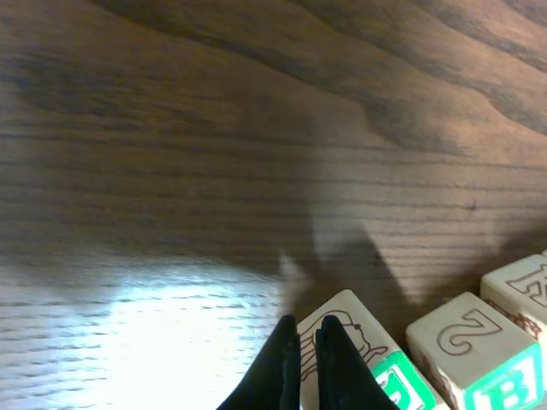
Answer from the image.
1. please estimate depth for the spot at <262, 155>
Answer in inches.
3.8 inches
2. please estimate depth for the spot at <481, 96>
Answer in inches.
4.3 inches
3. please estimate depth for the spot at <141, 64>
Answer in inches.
3.3 inches
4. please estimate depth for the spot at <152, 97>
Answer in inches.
3.4 inches
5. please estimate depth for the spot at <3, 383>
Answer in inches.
3.9 inches
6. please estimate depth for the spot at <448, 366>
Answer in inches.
4.4 inches
